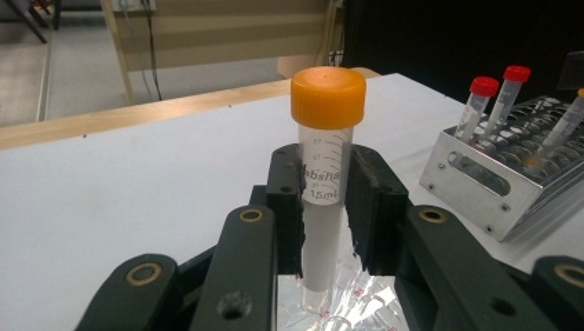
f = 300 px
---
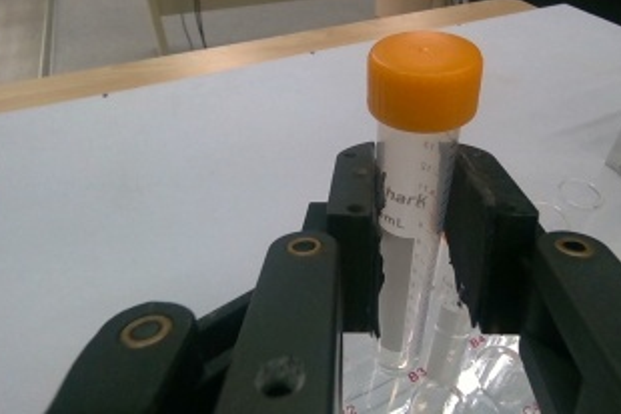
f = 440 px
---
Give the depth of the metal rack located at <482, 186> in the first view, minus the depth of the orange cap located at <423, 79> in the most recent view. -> 226 mm
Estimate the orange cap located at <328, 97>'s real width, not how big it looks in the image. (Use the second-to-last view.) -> 19 mm
